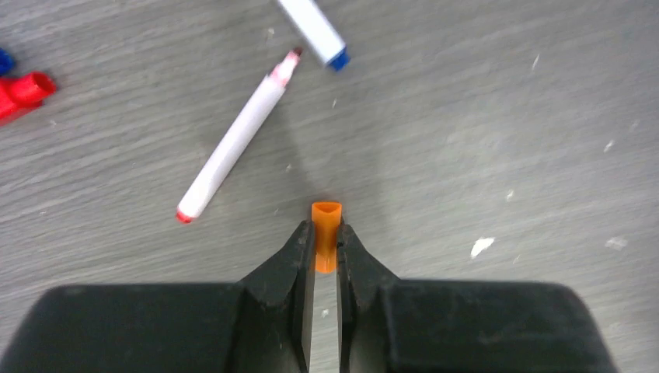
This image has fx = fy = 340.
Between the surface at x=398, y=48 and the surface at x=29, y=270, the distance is 196 millimetres.
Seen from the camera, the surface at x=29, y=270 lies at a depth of 159 millimetres.
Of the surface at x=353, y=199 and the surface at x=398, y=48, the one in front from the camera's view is the surface at x=398, y=48.
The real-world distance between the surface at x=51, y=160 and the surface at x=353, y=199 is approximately 129 millimetres.
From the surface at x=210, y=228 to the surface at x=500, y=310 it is 139 millimetres.
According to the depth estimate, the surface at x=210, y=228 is 152 millimetres from the camera.
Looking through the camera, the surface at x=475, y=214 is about 152 millimetres away.
